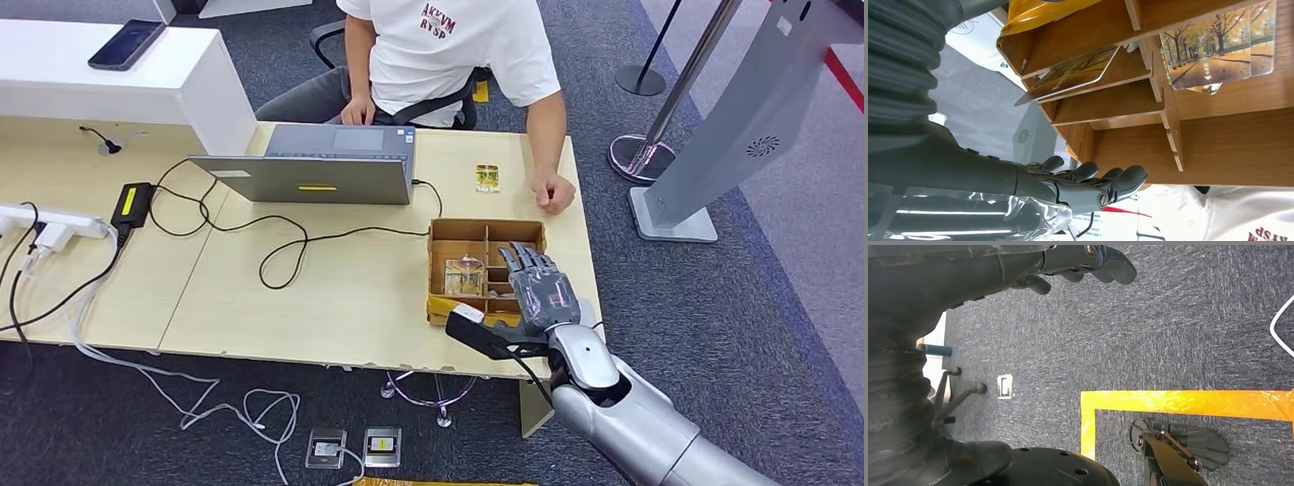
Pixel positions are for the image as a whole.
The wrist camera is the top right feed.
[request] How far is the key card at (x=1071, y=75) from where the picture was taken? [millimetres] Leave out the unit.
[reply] 119
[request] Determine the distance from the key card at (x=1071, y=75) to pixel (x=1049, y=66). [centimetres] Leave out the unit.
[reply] 4.3
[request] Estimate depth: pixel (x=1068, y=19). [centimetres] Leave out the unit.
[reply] 17.0
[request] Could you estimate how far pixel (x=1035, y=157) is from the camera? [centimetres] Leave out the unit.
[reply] 132.8
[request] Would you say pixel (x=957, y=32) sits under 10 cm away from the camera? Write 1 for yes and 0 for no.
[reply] 0
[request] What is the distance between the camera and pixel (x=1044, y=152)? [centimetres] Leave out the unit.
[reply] 137.4
